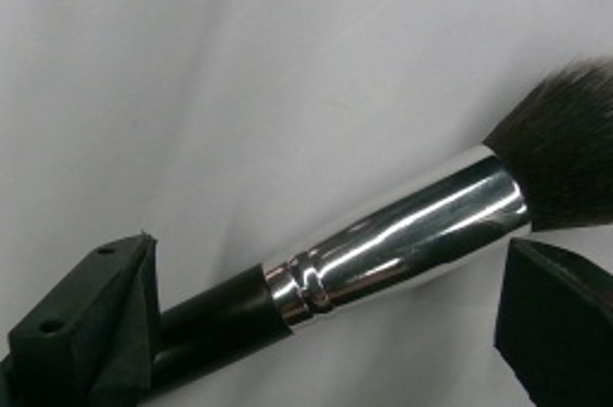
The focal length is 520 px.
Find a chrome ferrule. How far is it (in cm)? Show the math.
Location: (456, 214)
Edges: (273, 300), (516, 182)
Apparent span = sqrt((516 - 273)**2 + (300 - 182)**2) = 270 px
Physical span ~ 5.1 cm
Depth = focal length * physical span / apparent span = 520 * 5.1 / 270 = 9.8 cm
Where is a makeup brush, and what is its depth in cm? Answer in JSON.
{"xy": [583, 161], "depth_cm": 9.2}
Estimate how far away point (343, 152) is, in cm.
11.5
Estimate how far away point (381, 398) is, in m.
0.119
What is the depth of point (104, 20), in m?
0.118
